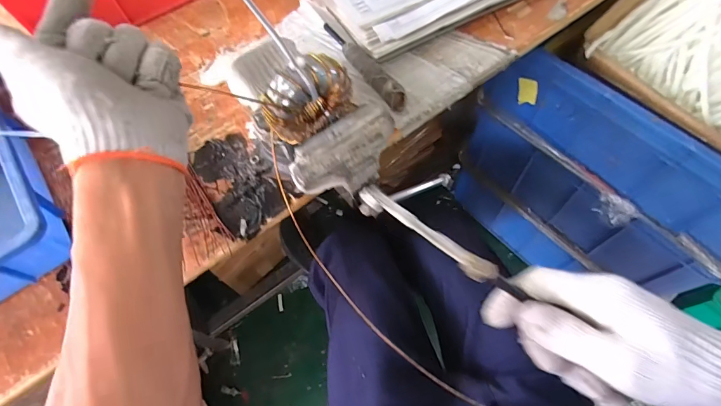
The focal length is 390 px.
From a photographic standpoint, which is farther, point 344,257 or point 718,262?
point 718,262

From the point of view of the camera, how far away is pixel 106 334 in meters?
0.22

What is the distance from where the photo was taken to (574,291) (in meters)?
0.27

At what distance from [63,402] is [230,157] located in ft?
1.09

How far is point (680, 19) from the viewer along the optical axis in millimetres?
666

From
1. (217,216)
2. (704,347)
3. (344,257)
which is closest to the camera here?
(704,347)

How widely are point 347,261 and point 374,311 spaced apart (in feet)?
0.27

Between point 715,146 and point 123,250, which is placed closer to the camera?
point 123,250

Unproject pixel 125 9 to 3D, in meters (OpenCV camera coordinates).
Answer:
(-0.348, -0.288, 0.581)

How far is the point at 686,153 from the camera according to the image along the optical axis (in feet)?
1.91

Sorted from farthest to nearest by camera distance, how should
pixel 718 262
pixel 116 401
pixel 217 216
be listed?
pixel 718 262, pixel 217 216, pixel 116 401

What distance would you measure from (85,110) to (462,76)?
1.477ft

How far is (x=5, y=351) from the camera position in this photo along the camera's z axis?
0.41m

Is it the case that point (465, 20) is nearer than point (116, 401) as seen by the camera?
No

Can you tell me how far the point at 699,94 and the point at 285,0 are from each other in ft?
2.23

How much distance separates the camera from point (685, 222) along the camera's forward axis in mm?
669

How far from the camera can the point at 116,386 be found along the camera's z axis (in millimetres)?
216

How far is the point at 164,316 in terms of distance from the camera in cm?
24.0

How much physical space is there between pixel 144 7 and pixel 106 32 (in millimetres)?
416

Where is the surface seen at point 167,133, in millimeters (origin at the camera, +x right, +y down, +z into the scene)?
(-125, -45, 253)

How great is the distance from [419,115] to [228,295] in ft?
3.11

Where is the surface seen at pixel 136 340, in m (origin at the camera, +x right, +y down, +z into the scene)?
(-0.130, 0.079, 0.226)

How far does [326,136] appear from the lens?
0.35 meters
